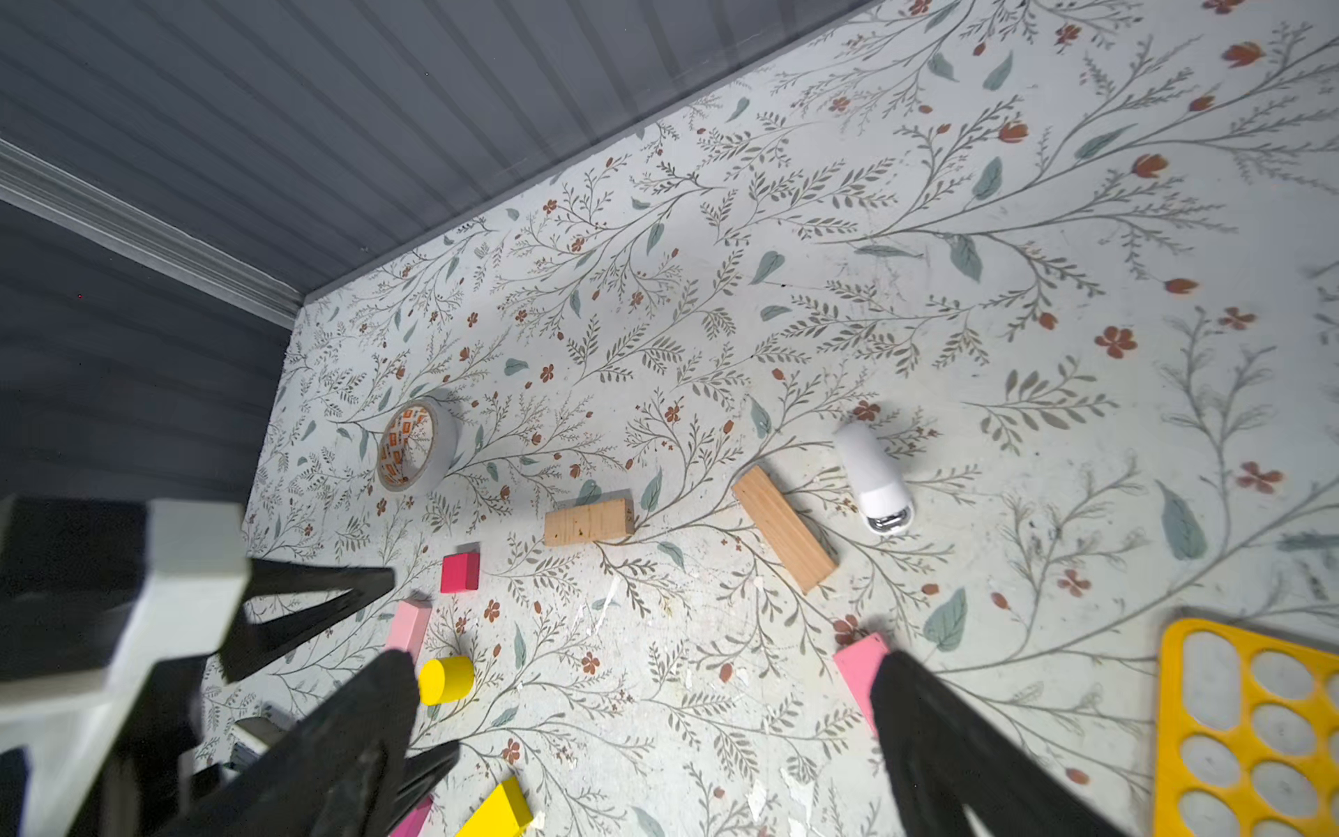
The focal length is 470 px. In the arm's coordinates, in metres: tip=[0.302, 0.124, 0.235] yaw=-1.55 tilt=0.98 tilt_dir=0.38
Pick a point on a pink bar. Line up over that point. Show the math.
Pink bar: pixel (858, 660)
Going straight down, the gripper lands at: (820, 645)
Offset right in the image ≈ 0.020 m
Offset up in the image ≈ -0.006 m
Image right, in the arm's axes = (cos(yaw), sin(yaw)) = (cos(-1.55), sin(-1.55)) = (0.021, -1.000)
Image up, in the arm's axes = (-sin(yaw), cos(yaw)) = (1.000, 0.021)
Move = offset right * image right + offset up * image up = 0.020 * (0.021, -1.000) + (-0.006) * (1.000, 0.021) = (-0.006, -0.020) m
New position = tip + move = (0.302, 0.124) + (-0.006, -0.020) = (0.296, 0.104) m
Distance to move = sqrt((-0.006)^2 + (-0.020)^2) = 0.021 m
Lined up before the move (within 0.02 m)? 0.021 >= 0.02, so no
